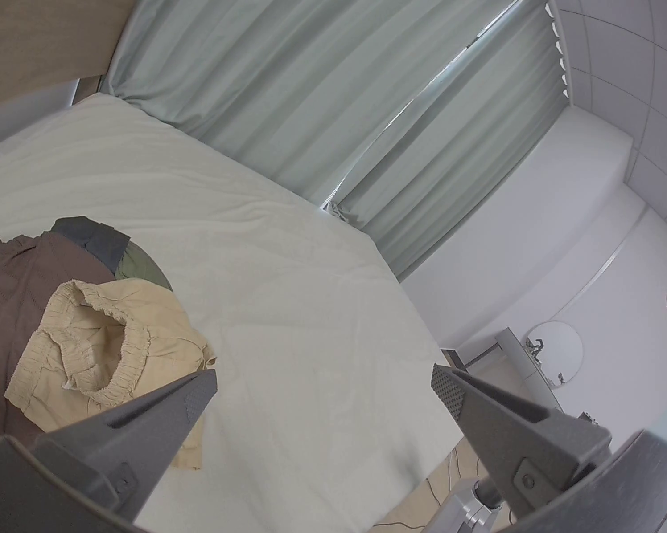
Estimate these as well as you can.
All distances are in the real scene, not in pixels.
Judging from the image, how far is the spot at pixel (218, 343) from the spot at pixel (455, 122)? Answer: Roughly 178 centimetres.
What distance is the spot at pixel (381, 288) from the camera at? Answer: Roughly 124 centimetres.
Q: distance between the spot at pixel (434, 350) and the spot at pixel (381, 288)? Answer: Roughly 45 centimetres.
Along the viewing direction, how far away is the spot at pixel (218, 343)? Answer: Roughly 40 centimetres.
